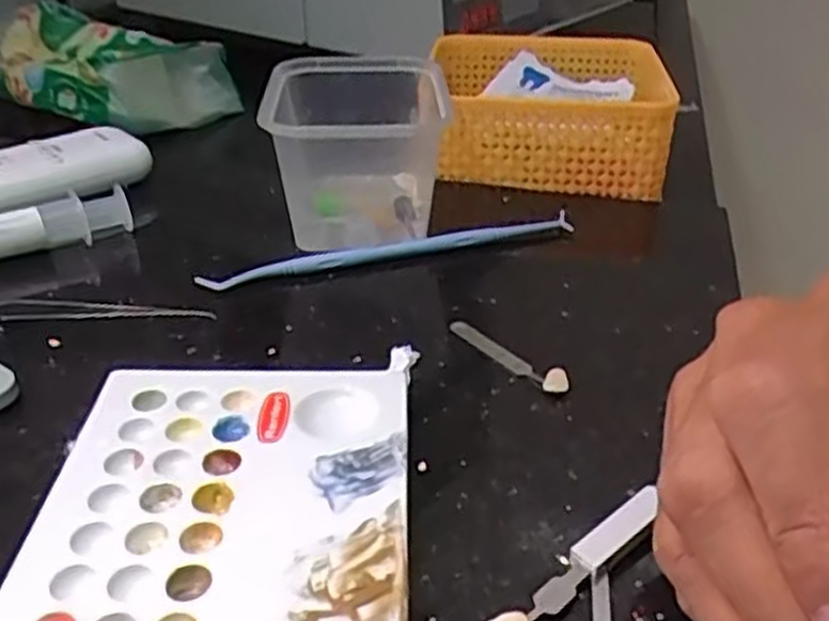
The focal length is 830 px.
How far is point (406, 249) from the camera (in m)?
0.347
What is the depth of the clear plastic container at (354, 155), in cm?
38.6
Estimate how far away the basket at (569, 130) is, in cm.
46.6
